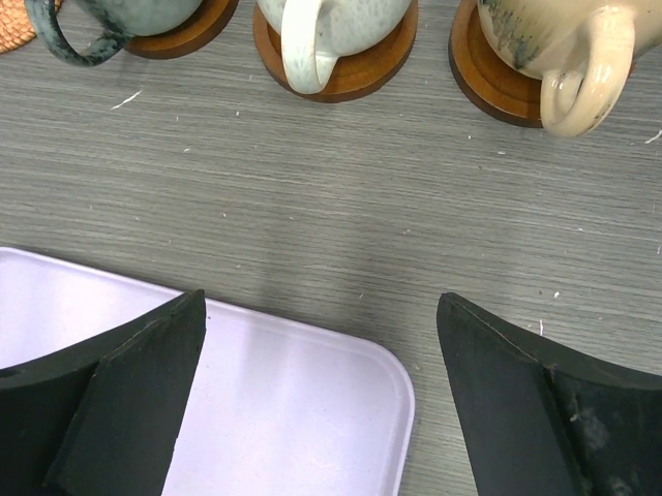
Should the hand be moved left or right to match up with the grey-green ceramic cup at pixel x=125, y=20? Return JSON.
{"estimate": "left"}
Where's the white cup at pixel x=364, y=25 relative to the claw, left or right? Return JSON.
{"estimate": "right"}
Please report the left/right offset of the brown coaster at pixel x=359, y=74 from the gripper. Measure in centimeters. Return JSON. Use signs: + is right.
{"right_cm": 2.3}
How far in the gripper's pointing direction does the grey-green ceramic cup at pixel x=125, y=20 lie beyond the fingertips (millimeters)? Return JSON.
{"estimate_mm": 179}
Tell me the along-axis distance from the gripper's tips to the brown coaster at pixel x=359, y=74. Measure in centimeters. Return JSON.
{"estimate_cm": 16.7}
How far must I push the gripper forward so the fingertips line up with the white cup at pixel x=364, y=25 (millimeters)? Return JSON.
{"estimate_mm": 148}
